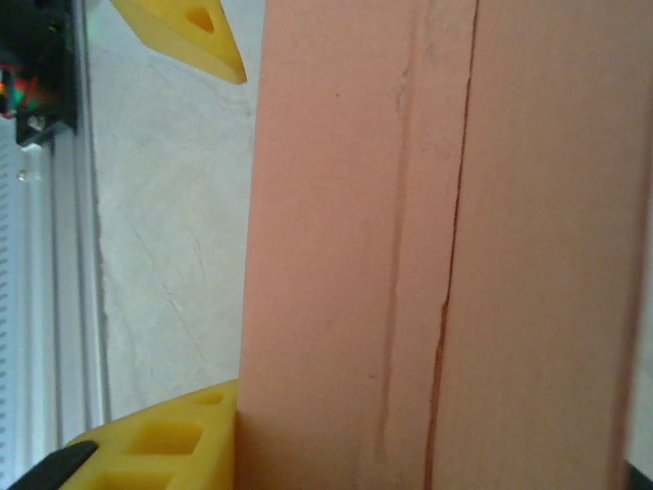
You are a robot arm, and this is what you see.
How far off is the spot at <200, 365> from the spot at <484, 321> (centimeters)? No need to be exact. Around 23 cm.
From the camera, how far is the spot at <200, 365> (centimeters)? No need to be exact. It's roughly 26 cm from the lens.
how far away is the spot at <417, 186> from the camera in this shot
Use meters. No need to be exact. About 0.06 m.
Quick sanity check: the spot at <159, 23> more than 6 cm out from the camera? yes
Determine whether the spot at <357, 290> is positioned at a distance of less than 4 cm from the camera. no
